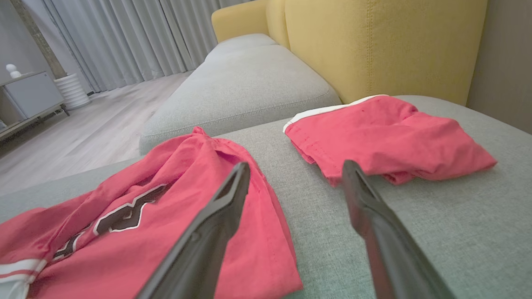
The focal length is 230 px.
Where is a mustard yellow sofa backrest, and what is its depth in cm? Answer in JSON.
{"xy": [378, 23], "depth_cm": 46.9}
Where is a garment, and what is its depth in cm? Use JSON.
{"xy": [405, 144], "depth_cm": 20.8}
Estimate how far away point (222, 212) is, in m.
0.079
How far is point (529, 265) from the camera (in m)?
0.142
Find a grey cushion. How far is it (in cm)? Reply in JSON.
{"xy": [248, 89], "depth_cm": 64.3}
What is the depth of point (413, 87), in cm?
53.8
